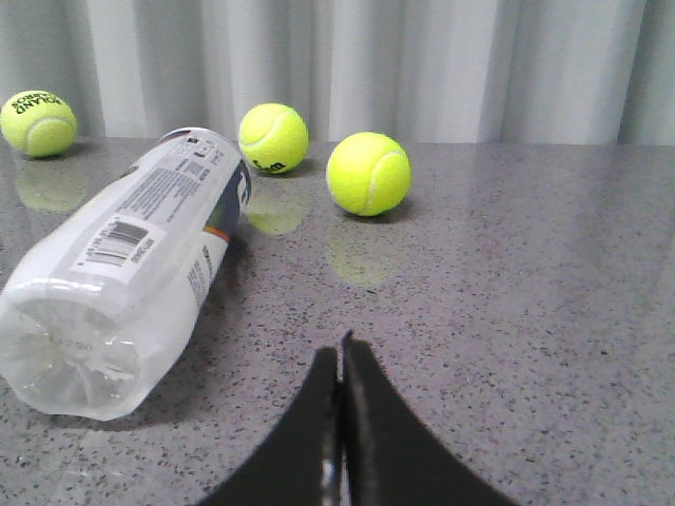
I want the one farther from the camera, point (336, 409) or the tennis can at pixel (127, 270).
[A] the tennis can at pixel (127, 270) [B] point (336, 409)
[A]

Are the camera and point (554, 271) separated by more than 20 in?
[A] No [B] Yes
[A]

Tell me the distance between the camera and point (428, 196).
[A] 9.1 in [B] 73.0 in [C] 36.5 in [D] 18.2 in
[D]

Given 13 in, is point (479, 430) nearer the camera than that?
[A] No [B] Yes
[B]

Let me know the depth of point (624, 286).
[A] 12.8 in [B] 22.1 in [C] 38.3 in
[A]

I want to know how far point (89, 478) is from the camera.
[A] 7.4 in [B] 10.7 in
[A]

Let me know the depth of point (606, 423).
[A] 14.8 in [B] 8.6 in [C] 4.9 in
[B]

